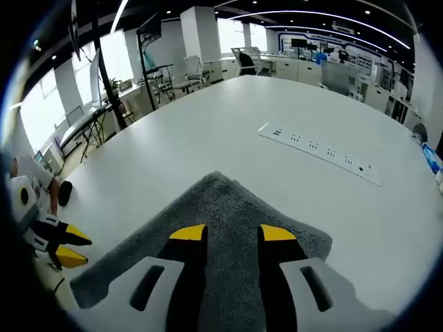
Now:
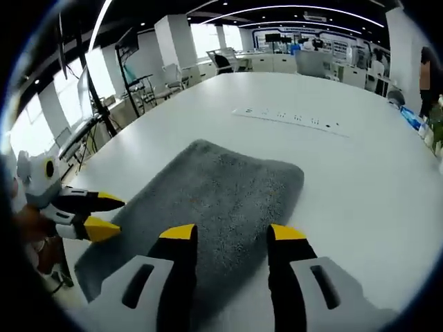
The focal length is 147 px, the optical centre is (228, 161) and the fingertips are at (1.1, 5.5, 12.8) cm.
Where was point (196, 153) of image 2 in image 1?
[212, 192]
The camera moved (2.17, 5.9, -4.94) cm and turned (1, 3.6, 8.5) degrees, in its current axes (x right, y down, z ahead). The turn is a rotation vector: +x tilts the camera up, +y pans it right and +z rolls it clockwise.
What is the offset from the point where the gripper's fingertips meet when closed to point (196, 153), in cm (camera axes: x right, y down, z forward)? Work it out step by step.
Same point in image 1: (212, 192)
Lens distortion: small
Without the rotation = (212, 192) rotated by (-1, -3.6, -8.5) degrees = (208, 198)
Parallax in y = 198 - 153 = 45 px
Pixels from centre = 198 - 161 = 37 px
Depth = (focal length × move down - pixels from centre × move ahead) / parallax = (147 × 5.9 - 37 × (-4.94)) / 45 = (867.3 - (-182.78)) / 45 = 1050.08 / 45 = 23.3 cm
Right of the camera ≈ -5.3 cm
Down from the camera ≈ -1.3 cm
Offset = (right, down, depth) - fingertips = (-5.3, -1.3, 23.3) - (1.1, 5.5, 12.8) = (-6.4, -6.8, 10.5) cm
Is that point where the fingertips would close? no
